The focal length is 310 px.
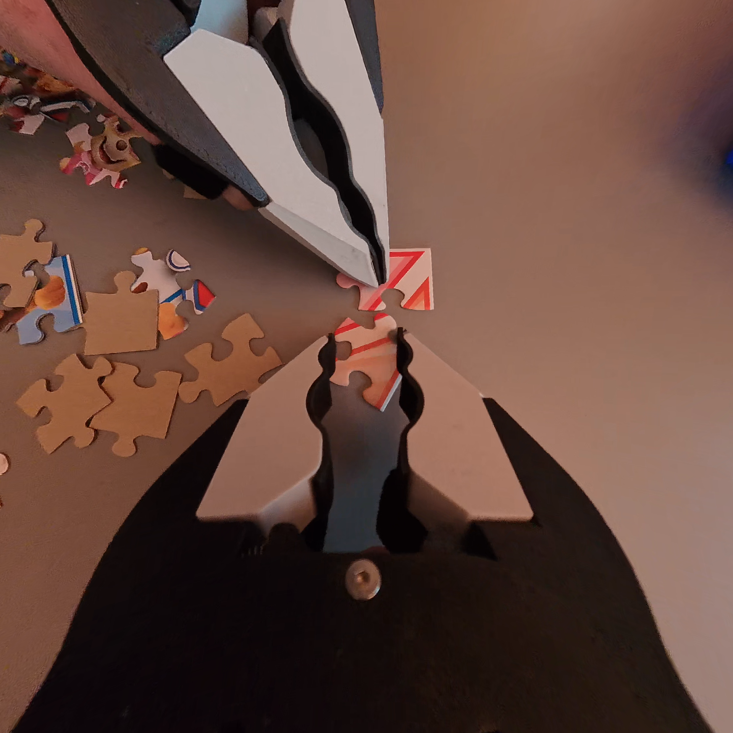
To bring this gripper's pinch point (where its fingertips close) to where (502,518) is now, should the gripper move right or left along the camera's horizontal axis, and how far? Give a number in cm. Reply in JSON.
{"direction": "right", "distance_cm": 2.7}

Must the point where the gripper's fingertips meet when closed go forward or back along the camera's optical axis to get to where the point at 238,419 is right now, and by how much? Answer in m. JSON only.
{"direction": "back", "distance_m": 0.067}

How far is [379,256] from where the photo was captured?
0.142 meters

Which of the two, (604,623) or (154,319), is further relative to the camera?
(154,319)

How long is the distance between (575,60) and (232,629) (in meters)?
0.288

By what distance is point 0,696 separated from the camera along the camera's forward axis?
13.4 cm

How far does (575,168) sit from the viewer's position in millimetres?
167

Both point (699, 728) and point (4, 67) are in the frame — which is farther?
point (4, 67)

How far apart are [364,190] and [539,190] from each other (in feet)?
0.345

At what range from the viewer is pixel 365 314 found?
0.519 ft

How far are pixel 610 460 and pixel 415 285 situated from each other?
0.124 metres

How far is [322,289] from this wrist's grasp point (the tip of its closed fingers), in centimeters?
3.6

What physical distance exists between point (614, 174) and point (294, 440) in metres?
0.213

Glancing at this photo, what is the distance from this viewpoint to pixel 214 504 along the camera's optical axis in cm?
6.4

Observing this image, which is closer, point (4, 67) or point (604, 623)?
point (604, 623)

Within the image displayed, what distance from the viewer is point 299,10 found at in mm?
93

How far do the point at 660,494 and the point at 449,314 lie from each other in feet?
0.410

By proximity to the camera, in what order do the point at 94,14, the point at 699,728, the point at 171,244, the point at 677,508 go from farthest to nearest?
the point at 171,244 > the point at 677,508 > the point at 94,14 > the point at 699,728

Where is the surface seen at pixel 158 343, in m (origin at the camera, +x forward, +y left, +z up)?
(0.159, 0.107, 0.012)

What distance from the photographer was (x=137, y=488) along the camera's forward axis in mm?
147

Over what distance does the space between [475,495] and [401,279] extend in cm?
11.9

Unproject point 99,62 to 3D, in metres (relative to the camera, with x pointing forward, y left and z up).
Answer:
(0.074, 0.064, 0.073)

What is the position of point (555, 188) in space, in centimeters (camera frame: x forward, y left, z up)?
(16.5, -10.1, 9.6)

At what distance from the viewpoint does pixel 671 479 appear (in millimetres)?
140

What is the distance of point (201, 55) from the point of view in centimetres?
8.3

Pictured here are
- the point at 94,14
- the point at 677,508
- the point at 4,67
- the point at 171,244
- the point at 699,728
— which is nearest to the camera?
the point at 699,728

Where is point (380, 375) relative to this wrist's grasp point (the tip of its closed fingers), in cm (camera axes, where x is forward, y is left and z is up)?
(0.0, -0.6, -1.9)
